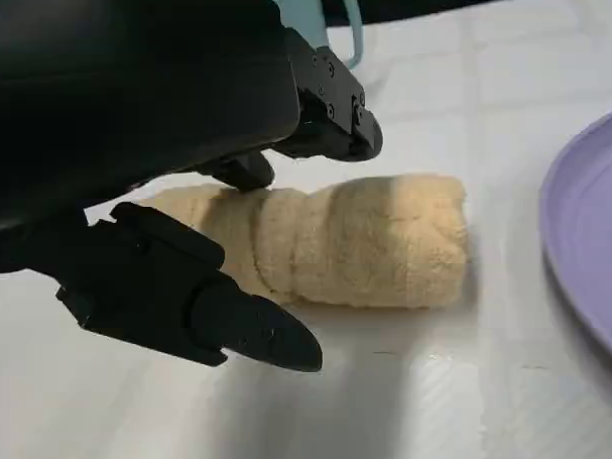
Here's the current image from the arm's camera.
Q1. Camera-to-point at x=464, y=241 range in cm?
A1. 16.1 cm from the camera.

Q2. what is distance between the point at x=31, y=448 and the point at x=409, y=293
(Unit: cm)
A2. I get 21.1 cm.

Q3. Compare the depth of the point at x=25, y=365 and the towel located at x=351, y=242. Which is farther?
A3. The point at x=25, y=365 is the more distant one.

